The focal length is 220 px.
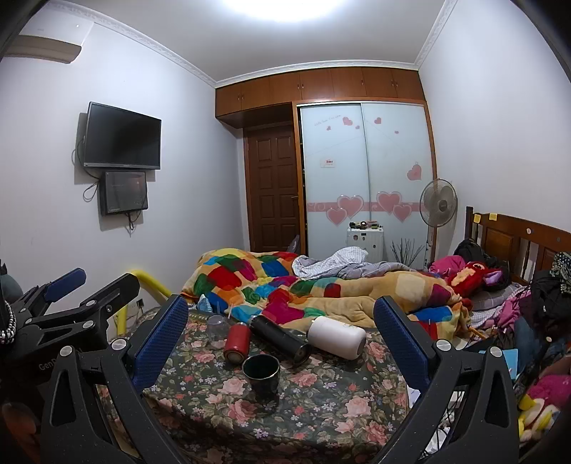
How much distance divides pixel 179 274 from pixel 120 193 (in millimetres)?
968

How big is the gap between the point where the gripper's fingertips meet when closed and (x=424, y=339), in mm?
84

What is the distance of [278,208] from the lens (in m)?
3.087

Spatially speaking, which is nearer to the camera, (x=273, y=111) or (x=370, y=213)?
(x=370, y=213)

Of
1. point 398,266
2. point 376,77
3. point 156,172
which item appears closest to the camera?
point 398,266

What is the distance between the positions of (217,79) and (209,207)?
1.701 metres

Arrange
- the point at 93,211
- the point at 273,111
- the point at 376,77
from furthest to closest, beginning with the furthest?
the point at 273,111 > the point at 376,77 > the point at 93,211

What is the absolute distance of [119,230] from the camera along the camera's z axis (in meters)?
1.248

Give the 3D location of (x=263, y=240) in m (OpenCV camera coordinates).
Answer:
(-0.215, 0.058, 3.246)

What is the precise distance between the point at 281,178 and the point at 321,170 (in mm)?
835

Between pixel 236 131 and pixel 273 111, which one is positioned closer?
pixel 273 111

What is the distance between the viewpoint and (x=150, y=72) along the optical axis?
1290mm

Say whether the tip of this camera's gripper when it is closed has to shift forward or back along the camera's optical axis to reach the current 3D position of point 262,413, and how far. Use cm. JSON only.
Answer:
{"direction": "forward", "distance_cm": 20.1}

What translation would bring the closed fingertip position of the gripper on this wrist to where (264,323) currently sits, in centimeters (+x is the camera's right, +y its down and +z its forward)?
(-3.8, 19.9, 43.6)

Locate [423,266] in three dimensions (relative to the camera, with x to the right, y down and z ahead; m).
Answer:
(1.554, 0.329, 1.986)

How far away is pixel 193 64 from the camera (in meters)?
1.754

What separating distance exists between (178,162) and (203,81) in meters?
1.207

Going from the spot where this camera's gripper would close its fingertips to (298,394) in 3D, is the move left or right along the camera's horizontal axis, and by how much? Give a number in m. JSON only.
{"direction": "right", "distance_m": 0.041}

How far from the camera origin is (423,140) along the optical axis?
6.127 ft

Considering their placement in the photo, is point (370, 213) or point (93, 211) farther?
point (370, 213)

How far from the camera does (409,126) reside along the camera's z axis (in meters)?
1.889

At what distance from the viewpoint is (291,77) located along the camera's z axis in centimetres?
211.7

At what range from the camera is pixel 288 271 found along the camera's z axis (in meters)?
1.321

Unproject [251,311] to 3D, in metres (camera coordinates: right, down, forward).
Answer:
(-0.116, 0.318, 0.888)

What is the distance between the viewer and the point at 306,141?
89.46 inches

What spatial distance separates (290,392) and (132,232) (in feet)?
5.000

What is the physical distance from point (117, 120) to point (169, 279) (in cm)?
137.8
